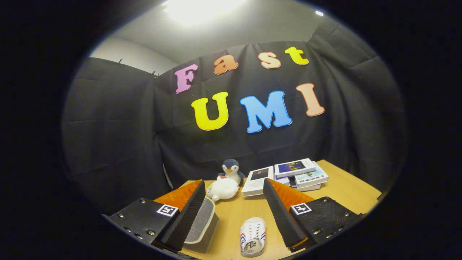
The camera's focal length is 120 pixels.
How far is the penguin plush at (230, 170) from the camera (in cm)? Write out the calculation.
True size ≈ 13.7 cm
Edges: (222, 168), (243, 174)
Apparent size = √((243 − 222)² + (174 − 168)²) = 22 px
Depth = focal length × true size ÷ apparent size = 120 × 13.7 ÷ 22 = 74.7 cm
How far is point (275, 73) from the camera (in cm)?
83.6
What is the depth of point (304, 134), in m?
0.810
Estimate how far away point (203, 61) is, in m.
0.985
